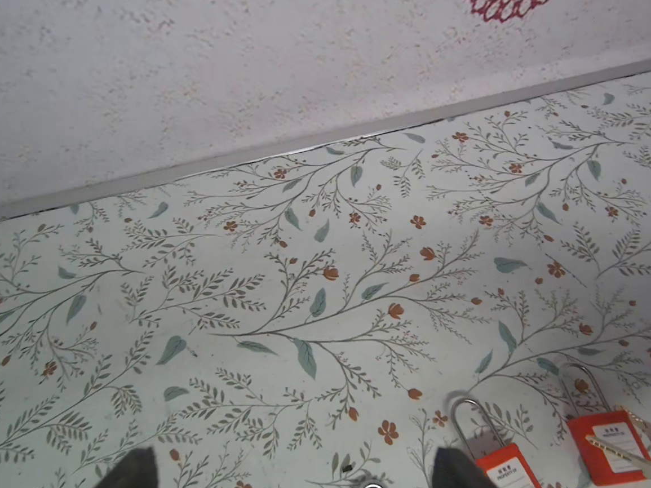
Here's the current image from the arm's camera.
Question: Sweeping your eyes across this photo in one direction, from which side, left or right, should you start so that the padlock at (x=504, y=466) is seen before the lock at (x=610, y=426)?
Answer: left

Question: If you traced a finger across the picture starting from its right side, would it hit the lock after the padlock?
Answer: no

